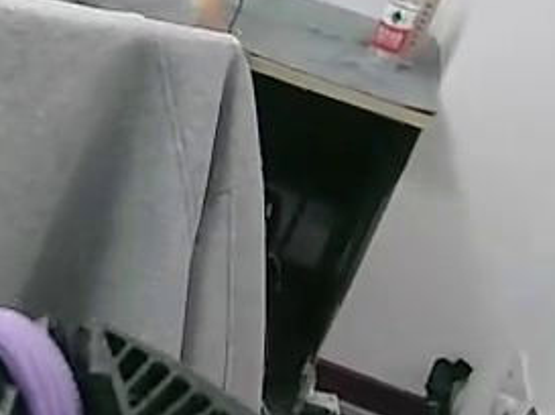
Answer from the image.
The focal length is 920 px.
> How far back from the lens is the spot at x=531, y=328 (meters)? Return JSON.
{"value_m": 1.638}
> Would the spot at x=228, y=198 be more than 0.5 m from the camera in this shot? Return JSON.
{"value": true}
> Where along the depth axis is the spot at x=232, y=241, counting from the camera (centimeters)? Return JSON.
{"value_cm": 77.8}
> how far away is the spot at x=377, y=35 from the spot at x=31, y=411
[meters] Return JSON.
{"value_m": 1.855}
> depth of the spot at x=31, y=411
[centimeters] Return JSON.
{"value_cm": 11.4}
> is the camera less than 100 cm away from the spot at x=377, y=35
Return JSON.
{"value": false}
